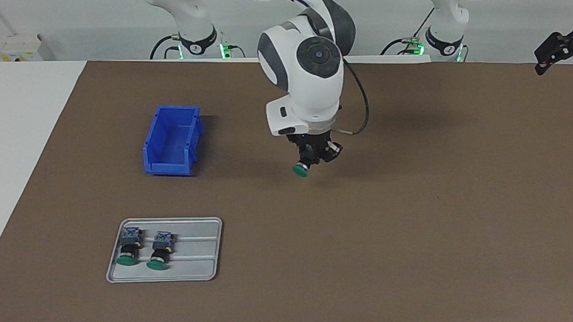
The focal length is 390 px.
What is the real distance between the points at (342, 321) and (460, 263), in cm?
29.7
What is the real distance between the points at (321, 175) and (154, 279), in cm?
44.8
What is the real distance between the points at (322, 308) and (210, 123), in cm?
57.8
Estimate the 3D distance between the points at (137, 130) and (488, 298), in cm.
96.9
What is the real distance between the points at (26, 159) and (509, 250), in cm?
122.5
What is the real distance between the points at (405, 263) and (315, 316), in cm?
23.4
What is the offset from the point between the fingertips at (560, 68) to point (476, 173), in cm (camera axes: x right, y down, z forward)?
-6.8, 23.0, 23.9
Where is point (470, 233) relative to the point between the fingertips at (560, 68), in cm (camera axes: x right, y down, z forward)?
-12.2, 36.3, 14.8
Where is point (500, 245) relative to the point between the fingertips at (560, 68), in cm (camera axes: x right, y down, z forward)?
-6.0, 38.7, 12.7
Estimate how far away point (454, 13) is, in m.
1.197
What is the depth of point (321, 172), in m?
1.007
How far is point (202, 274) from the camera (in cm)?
84.8
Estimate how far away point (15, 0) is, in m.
1.707
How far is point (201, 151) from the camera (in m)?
1.032
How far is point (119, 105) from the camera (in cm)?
112.2
